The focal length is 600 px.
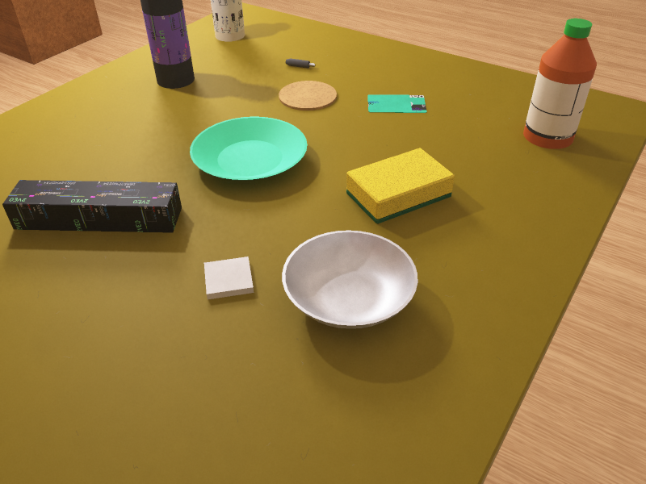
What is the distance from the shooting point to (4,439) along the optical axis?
19.46 inches

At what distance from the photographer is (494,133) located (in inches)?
33.30

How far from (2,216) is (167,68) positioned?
35.2cm

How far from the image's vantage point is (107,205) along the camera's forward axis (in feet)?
2.188

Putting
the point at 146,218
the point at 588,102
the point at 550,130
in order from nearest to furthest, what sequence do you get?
1. the point at 146,218
2. the point at 550,130
3. the point at 588,102

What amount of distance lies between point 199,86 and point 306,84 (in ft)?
0.561

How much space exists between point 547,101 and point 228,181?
0.423 meters

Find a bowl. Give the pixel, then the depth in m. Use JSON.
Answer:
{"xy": [350, 278], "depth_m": 0.626}

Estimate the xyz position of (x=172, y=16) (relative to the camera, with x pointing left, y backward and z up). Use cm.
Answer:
(22.1, -88.6, 33.1)

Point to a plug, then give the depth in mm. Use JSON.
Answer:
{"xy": [299, 63], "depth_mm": 1000}

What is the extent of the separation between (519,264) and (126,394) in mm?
414

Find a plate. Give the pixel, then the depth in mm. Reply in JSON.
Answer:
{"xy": [248, 148], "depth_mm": 815}

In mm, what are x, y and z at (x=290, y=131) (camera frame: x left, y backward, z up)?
(44, -819, 150)

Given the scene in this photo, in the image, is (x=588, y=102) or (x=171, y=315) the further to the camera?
(x=588, y=102)

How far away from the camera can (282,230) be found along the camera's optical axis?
0.691m

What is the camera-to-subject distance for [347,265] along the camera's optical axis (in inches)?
25.09

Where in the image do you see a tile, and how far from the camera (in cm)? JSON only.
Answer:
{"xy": [228, 277], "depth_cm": 62.2}

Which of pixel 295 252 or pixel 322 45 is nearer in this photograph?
pixel 295 252

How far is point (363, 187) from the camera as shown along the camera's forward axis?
69.8 cm

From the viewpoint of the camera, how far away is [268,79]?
97.6cm

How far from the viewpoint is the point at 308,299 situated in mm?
598
